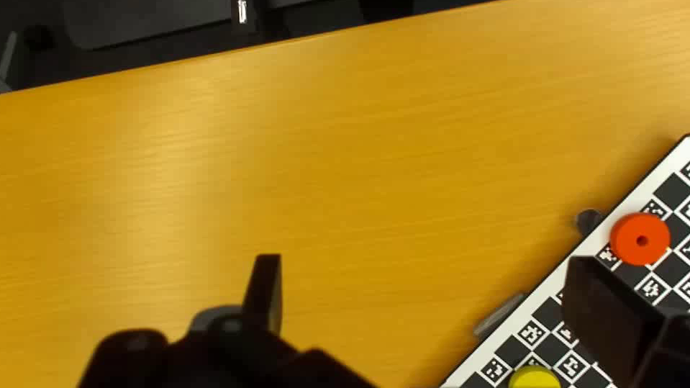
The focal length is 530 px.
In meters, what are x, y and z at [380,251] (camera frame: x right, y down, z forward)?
(0.029, 0.047, 0.427)

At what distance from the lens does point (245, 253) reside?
44.1cm

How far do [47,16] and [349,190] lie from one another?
63.65 inches

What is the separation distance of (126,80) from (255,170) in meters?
0.134

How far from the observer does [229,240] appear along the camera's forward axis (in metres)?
0.442

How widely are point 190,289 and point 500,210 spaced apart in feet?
0.872

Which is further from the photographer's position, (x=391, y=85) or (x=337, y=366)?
(x=391, y=85)

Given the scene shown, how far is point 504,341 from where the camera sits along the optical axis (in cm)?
40.1

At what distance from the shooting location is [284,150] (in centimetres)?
42.8

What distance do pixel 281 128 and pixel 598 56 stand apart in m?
0.243

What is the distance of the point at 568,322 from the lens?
159 millimetres

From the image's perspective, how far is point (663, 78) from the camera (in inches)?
15.36

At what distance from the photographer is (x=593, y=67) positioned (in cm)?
39.5

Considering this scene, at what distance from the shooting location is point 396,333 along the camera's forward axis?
432 millimetres

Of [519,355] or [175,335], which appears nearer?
[519,355]

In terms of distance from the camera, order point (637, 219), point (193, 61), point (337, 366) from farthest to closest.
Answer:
point (193, 61) → point (637, 219) → point (337, 366)

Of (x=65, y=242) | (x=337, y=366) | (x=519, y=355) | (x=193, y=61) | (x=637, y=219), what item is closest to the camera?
(x=337, y=366)

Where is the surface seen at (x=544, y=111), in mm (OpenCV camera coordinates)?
(149, -62, 402)

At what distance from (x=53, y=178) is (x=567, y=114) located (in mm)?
428

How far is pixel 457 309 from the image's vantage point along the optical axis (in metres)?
0.424

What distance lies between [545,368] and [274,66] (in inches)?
12.24

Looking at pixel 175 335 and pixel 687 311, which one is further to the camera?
pixel 175 335

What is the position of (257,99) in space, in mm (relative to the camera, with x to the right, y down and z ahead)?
(-71, -77, 427)
